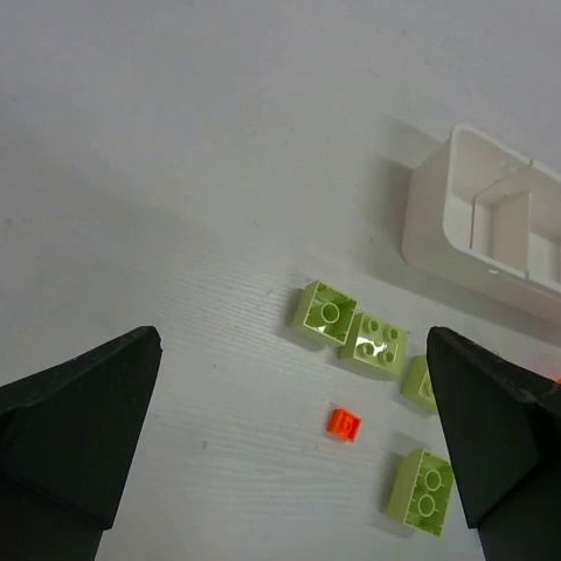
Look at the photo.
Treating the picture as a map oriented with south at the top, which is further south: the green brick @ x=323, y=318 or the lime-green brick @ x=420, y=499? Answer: the green brick
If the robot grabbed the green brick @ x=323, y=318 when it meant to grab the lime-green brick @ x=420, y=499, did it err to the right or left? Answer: left
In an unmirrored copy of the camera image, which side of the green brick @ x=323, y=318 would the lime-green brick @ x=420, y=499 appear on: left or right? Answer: right
